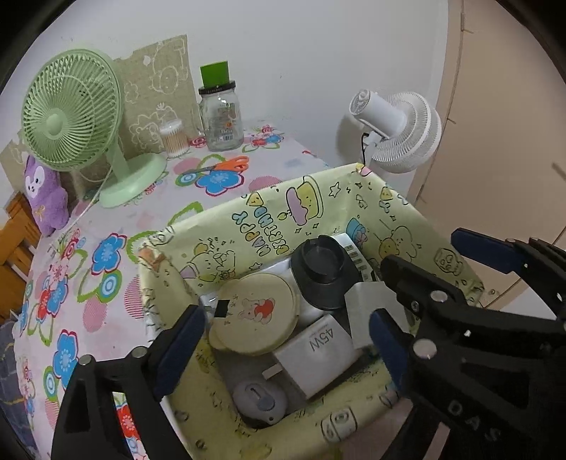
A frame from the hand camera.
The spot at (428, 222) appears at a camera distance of 0.13 meters.
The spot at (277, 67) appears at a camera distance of 0.42 meters.
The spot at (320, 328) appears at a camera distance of 0.16 meters.
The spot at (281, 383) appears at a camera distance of 0.15 meters.
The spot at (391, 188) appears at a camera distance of 0.16 meters.
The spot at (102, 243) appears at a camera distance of 0.26 meters.
